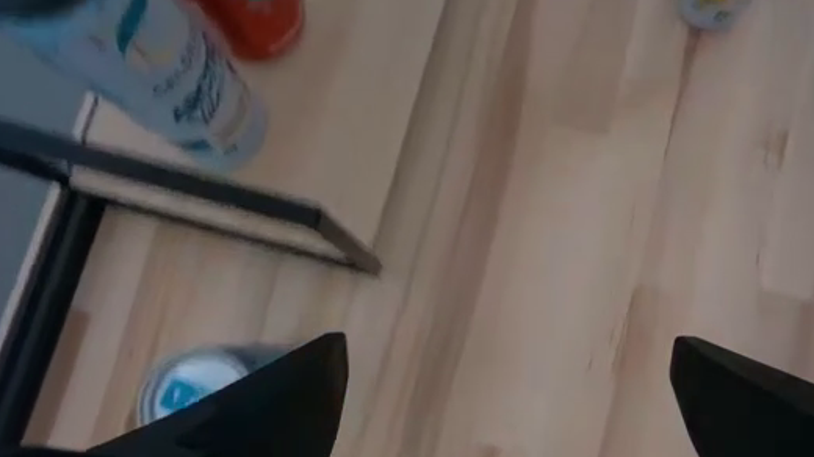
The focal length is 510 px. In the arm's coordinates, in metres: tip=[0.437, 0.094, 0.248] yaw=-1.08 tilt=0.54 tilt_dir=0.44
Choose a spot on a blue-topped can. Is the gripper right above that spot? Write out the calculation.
Blue-topped can: pixel (121, 36)
Spot straight below the gripper: (482, 372)
Gap right in the picture: about -0.144 m
Gap up in the picture: about 0.123 m
Picture right, in the arm's axes = (cos(yaw), sin(yaw)) = (cos(-1.08), sin(-1.08)) = (0.471, -0.882)
Picture up, in the arm's axes = (-sin(yaw), cos(yaw)) = (0.882, 0.471)
Move = gap right * picture right + gap up * picture up = -0.144 * (0.471, -0.882) + 0.123 * (0.882, 0.471) = (0.041, 0.185) m
New position = tip + move = (0.437, 0.094) + (0.041, 0.185) = (0.478, 0.279) m
Distance to move = sqrt(0.041^2 + 0.185^2) = 0.189 m
Lined up (within 0.02 m)? 0.189 >= 0.02, so no
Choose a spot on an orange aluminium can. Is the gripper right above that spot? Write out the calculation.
Orange aluminium can: pixel (257, 14)
Spot straight below the gripper: (482, 372)
Gap right in the picture: about -0.132 m
Gap up in the picture: about 0.200 m
Picture right, in the arm's axes = (cos(yaw), sin(yaw)) = (cos(-1.08), sin(-1.08)) = (0.471, -0.882)
Picture up, in the arm's axes = (-sin(yaw), cos(yaw)) = (0.882, 0.471)
Move = gap right * picture right + gap up * picture up = -0.132 * (0.471, -0.882) + 0.200 * (0.882, 0.471) = (0.114, 0.211) m
New position = tip + move = (0.437, 0.094) + (0.114, 0.211) = (0.551, 0.305) m
Distance to move = sqrt(0.114^2 + 0.211^2) = 0.240 m
Lined up (within 0.02 m)? 0.240 >= 0.02, so no
